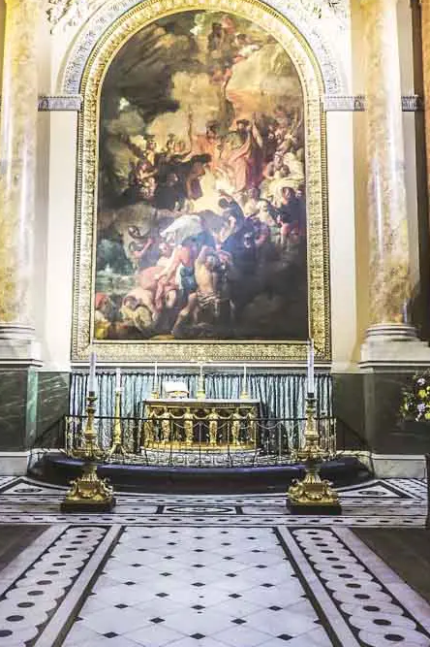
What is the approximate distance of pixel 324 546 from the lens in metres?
6.17

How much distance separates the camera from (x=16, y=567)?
5.34 m

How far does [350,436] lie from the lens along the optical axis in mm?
11943

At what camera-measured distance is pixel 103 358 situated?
12171mm

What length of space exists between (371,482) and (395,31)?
26.7 feet

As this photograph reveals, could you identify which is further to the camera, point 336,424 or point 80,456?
point 336,424

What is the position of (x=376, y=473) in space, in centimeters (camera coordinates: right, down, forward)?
(260, 241, 1090)

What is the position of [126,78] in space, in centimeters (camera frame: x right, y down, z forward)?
(-174, -482, 1291)

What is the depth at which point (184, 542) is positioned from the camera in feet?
20.7

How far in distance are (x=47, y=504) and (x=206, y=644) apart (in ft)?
15.6

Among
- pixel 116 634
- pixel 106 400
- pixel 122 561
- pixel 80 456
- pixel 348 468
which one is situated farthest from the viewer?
pixel 106 400

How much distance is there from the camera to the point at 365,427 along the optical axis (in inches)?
461

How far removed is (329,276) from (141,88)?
16.9ft

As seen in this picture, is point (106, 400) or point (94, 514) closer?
point (94, 514)

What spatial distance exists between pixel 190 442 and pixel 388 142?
6.37 metres

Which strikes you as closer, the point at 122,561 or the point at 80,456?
the point at 122,561

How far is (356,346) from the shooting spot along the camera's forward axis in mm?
12211

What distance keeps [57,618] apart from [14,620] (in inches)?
10.5

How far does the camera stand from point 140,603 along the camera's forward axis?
4.56 meters

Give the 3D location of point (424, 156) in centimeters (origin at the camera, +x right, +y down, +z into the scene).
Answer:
(389, -310, 1235)

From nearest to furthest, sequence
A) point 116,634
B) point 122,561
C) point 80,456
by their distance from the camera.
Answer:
point 116,634 < point 122,561 < point 80,456

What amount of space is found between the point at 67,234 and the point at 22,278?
51.8 inches

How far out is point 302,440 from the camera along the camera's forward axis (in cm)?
1170
